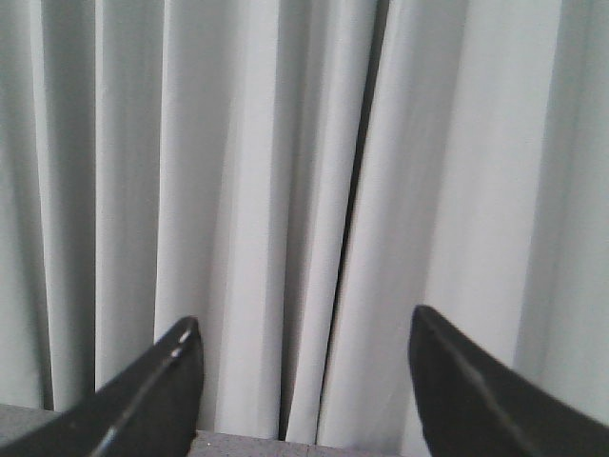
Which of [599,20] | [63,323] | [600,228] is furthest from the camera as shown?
[63,323]

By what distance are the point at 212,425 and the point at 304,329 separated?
219 mm

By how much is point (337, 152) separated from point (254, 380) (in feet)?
1.068

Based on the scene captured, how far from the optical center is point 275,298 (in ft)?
2.041

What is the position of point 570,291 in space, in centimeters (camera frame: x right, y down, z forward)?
(35.7, 9.9, 62.7)

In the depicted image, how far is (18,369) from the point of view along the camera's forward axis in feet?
2.262

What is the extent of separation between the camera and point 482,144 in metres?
0.594

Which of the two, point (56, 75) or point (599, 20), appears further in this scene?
point (56, 75)

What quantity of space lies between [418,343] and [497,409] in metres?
0.035

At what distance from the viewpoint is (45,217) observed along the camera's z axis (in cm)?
64.4

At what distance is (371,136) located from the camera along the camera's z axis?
0.571 metres

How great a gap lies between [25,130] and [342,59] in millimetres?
458

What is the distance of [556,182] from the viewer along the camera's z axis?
0.589 m

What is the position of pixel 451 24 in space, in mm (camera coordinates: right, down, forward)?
(184, -237, 580)

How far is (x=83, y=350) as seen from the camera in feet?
2.323

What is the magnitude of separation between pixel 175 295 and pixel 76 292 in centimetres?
15.9

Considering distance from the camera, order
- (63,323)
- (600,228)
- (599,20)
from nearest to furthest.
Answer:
(599,20)
(600,228)
(63,323)

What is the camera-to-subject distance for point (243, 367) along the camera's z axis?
64.9 cm

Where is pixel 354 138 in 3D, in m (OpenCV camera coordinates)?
(0.066, -0.098, 0.581)

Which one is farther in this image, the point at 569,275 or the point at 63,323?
the point at 63,323

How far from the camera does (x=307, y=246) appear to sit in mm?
622

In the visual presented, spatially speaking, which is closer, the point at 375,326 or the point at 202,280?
the point at 375,326

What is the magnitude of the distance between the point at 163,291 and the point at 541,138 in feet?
1.692
